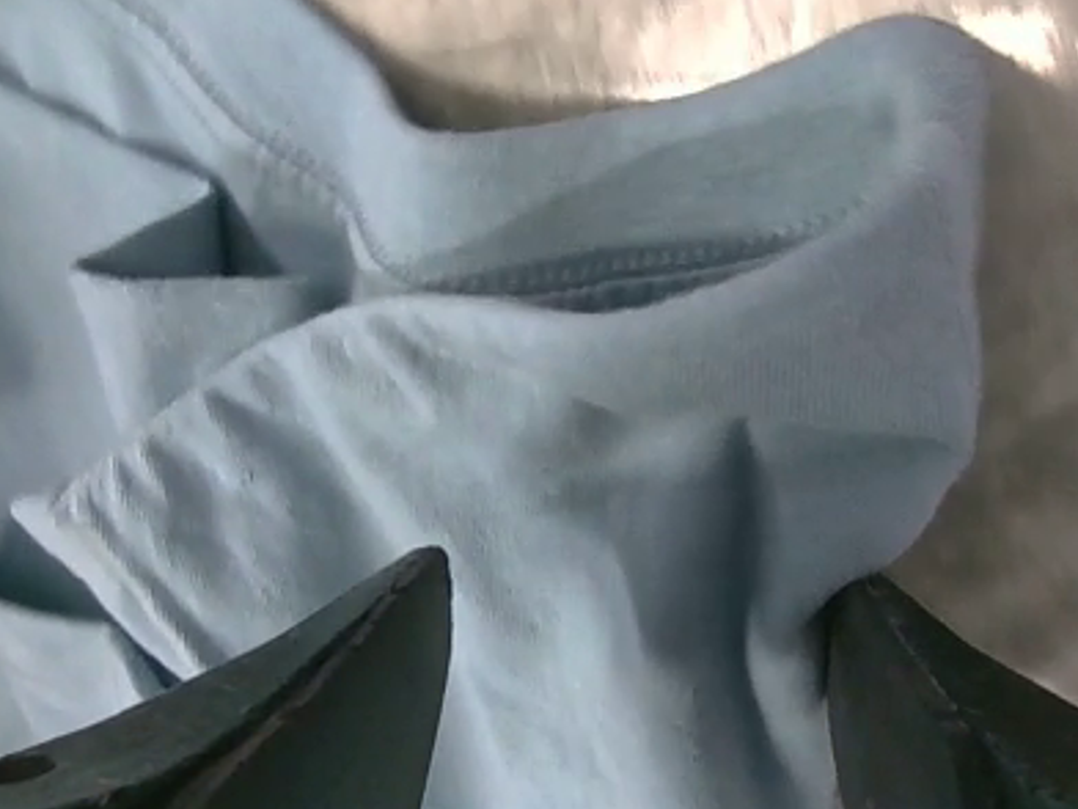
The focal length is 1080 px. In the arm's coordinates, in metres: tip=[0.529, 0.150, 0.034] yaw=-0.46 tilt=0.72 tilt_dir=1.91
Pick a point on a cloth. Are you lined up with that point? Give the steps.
Cloth: at (224, 337)
Where the gripper would land if it went straight down: (632, 574)
Error right in the picture ≈ -0.088 m
Error up in the picture ≈ 0.019 m
Picture right, in the arm's axes = (cos(yaw), sin(yaw)) = (cos(-0.46), sin(-0.46)) = (0.896, -0.444)
Picture up, in the arm's axes = (-sin(yaw), cos(yaw)) = (0.444, 0.896)
Move = error right · picture right + error up · picture up = -0.088 · (0.896, -0.444) + 0.019 · (0.444, 0.896) = (-0.070, 0.056) m
Goal = tip + move = (0.529, 0.150) + (-0.070, 0.056) = (0.459, 0.206) m
Length of the move = √((-0.070)² + 0.056²) = 0.090 m
Lined up (within 0.02 m)? 0.090 ≥ 0.02, so no
